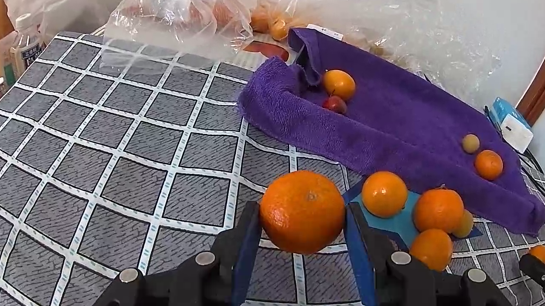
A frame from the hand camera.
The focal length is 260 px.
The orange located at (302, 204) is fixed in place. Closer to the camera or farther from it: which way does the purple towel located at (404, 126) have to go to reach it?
closer

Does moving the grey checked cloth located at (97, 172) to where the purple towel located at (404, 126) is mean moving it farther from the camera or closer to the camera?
farther

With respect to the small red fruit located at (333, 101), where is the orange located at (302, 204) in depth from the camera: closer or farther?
closer

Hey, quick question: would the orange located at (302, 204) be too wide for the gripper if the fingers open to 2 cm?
yes

